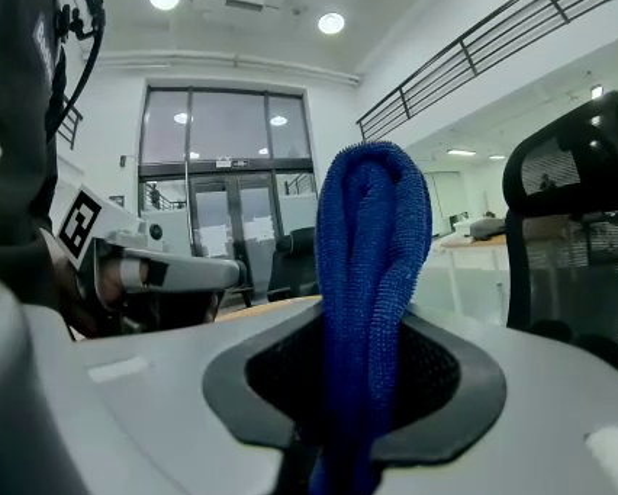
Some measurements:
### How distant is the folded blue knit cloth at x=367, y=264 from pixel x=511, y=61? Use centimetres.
Around 361.5cm.

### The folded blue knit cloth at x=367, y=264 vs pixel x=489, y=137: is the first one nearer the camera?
Yes.

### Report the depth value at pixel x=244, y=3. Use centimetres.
Depth: 212.0cm.

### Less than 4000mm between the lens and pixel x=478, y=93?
Yes.

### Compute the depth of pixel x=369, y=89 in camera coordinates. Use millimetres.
I'd say 4170mm.

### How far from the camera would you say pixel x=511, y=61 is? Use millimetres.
Looks like 1347mm.

